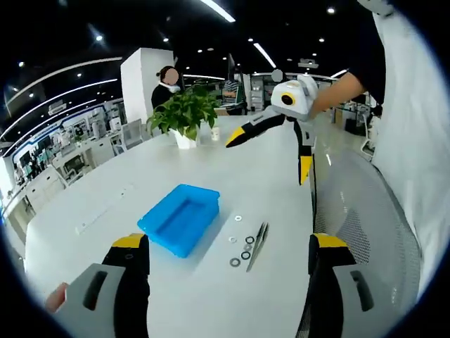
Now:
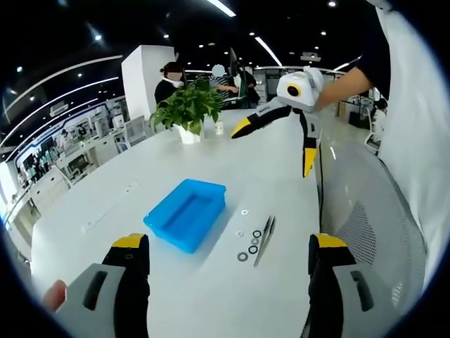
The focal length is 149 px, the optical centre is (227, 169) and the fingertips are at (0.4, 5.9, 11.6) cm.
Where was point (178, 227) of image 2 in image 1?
[172, 231]
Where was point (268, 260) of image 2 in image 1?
[261, 265]
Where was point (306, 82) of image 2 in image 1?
[300, 90]
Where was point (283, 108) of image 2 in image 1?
[277, 117]
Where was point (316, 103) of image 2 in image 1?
[309, 112]
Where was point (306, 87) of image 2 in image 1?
[300, 96]
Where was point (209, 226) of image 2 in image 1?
[203, 231]
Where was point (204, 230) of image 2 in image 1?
[197, 235]
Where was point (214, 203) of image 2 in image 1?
[207, 209]
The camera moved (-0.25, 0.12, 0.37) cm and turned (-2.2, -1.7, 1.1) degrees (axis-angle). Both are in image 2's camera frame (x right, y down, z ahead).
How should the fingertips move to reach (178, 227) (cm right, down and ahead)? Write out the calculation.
Match in image 1: (172, 231)
Lens distortion: too large to triangulate
Depth ≈ 30.1 cm
Right of the camera ≈ -11.1 cm
Down from the camera ≈ 13.0 cm
From the fingertips = (right, down, depth) - fingertips = (-11.1, 13.0, 30.1) - (0.4, 5.9, 11.6) = (-11.5, 7.1, 18.5) cm
Would closing now pinch that exact spot? no
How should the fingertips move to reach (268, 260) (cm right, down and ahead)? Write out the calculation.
Match in image 1: (261, 265)
Lens distortion: too large to triangulate
Depth ≈ 21.7 cm
Right of the camera ≈ 7.1 cm
Down from the camera ≈ 15.8 cm
From the fingertips = (right, down, depth) - fingertips = (7.1, 15.8, 21.7) - (0.4, 5.9, 11.6) = (6.7, 9.9, 10.1) cm
Would closing now pinch that exact spot? no
